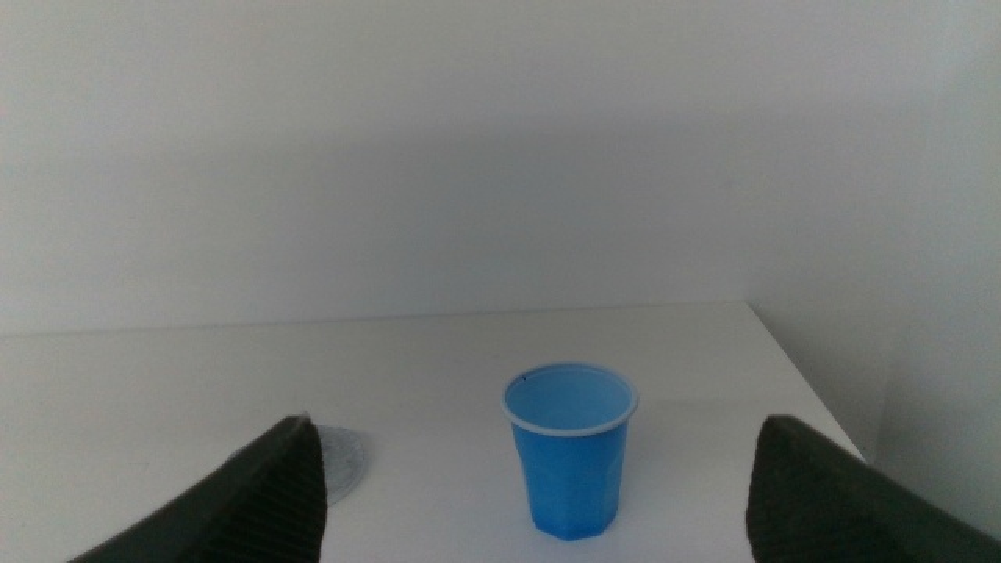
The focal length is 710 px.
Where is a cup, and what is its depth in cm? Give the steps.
Location: (574, 471)
Edge pixels: (561, 365), (602, 530)
Size in pixels = sqrt((602 - 561)^2 + (530 - 365)^2) = 170 px
Real size: about 9.2 cm
Distance = focal length * real size / size in pixels = 710 * 9.2 / 170 = 38.4 cm
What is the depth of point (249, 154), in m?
0.604
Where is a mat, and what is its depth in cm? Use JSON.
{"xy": [341, 459], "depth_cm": 45.2}
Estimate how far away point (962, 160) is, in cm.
57.4
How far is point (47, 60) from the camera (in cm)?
57.0
